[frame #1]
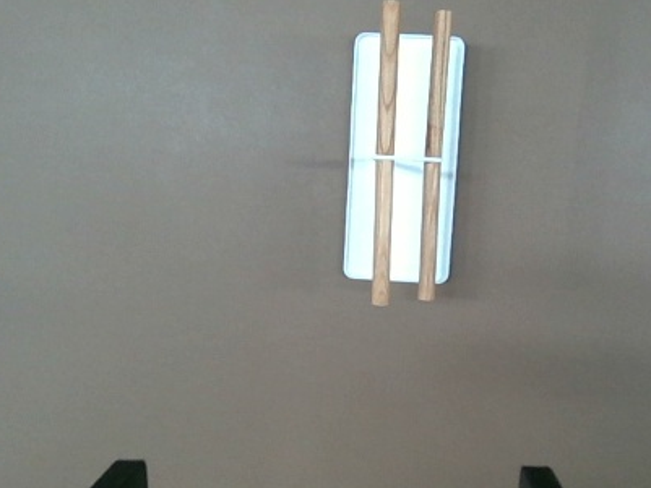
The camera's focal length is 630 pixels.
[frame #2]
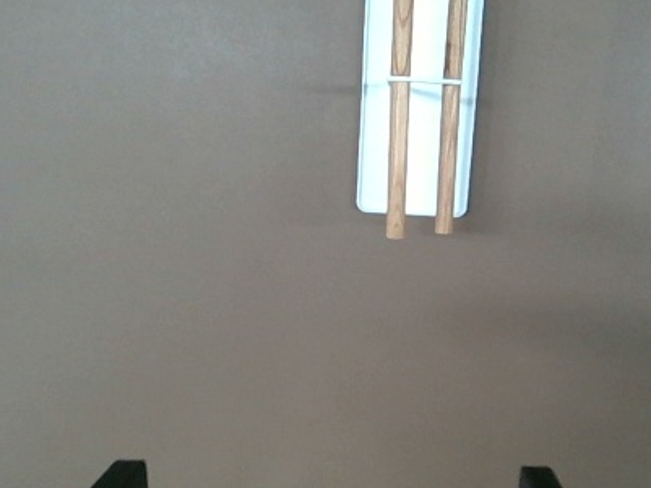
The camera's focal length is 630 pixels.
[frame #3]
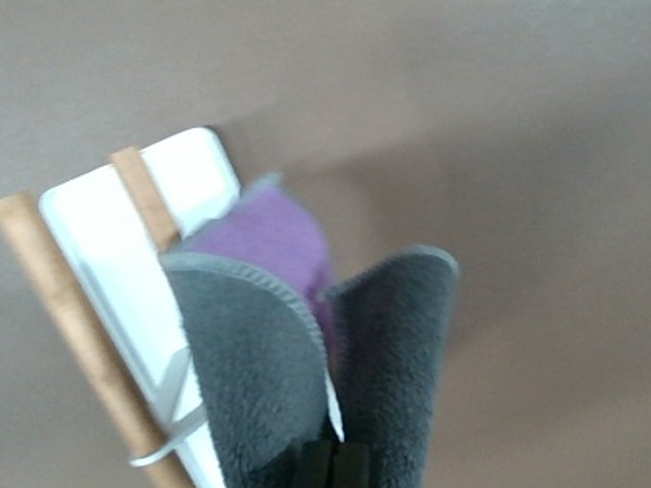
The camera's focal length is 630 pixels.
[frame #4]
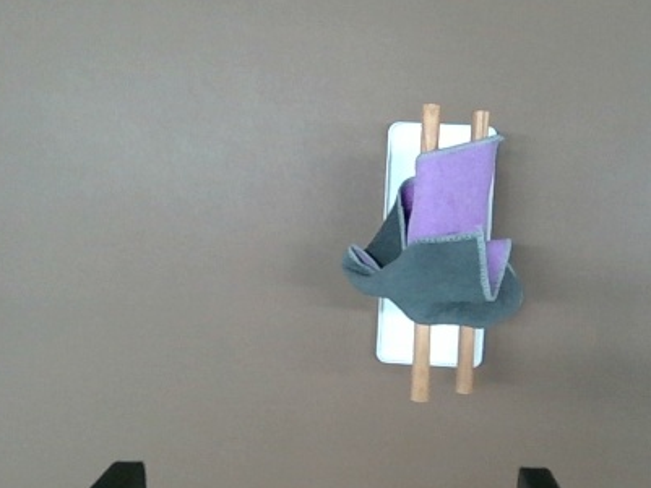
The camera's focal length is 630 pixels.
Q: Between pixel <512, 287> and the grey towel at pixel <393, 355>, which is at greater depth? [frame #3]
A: That would be pixel <512, 287>.
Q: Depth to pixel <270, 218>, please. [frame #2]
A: Approximately 629 mm.
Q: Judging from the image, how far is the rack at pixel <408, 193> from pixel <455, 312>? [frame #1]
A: Roughly 138 mm in a straight line.
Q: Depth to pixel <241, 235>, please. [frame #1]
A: The depth is 652 mm.
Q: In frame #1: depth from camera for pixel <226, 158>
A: 646 mm, roughly.
